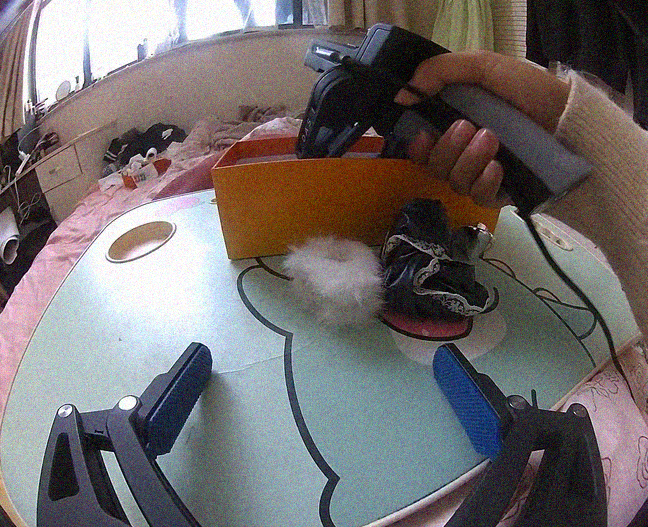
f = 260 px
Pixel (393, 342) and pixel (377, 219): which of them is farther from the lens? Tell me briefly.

The farther one is pixel (377, 219).

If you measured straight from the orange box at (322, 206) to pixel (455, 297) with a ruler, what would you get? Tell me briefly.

Somewhere around 10.1 centimetres.

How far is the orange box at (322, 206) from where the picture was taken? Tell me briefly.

17.2 centimetres from the camera.

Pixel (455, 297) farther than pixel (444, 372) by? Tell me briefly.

I'd say 2.2 centimetres.

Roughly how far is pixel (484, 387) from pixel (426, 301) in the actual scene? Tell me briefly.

Best guess: 5.9 centimetres.

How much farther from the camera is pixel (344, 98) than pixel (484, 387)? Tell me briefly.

Close to 5.5 centimetres.

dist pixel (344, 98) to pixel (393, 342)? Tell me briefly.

13.7 centimetres or so.

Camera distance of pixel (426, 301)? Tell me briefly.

That's 12.6 centimetres.

